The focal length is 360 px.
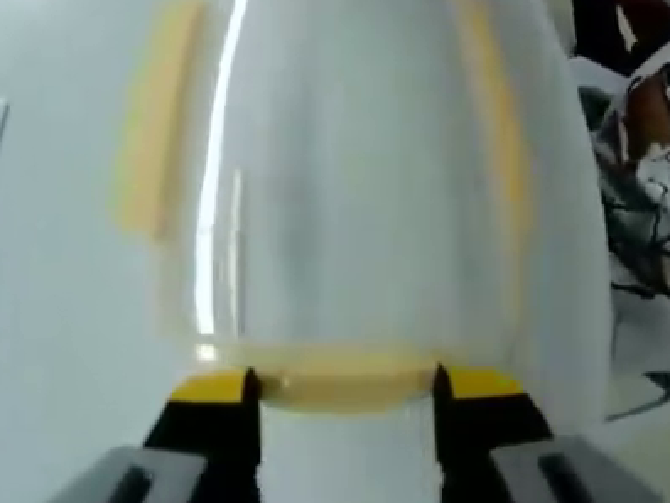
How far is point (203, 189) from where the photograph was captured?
0.653ft

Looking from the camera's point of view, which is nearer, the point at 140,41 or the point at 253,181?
the point at 253,181

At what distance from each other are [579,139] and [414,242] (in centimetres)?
16.0

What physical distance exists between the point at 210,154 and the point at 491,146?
0.584 feet

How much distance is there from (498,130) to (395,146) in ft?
0.258

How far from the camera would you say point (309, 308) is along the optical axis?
0.621 feet

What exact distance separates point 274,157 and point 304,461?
0.628ft

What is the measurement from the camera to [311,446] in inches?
8.02

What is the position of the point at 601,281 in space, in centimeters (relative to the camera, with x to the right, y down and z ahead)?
(18.9, 2.8, 20.2)

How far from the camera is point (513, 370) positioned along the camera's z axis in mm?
201

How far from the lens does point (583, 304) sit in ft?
0.662

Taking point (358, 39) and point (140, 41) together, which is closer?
point (358, 39)

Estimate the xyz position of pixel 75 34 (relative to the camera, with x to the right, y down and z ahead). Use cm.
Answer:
(-27.6, -21.2, 24.3)

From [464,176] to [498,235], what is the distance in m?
0.042

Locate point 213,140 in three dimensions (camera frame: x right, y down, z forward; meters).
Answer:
(-0.074, -0.065, 0.200)

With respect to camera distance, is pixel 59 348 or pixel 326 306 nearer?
pixel 326 306

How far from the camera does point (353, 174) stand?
19.2 cm

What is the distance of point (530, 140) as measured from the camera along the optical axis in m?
0.212

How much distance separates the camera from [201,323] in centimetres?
19.6

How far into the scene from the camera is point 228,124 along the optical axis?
199 mm

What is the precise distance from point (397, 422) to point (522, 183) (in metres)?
0.173
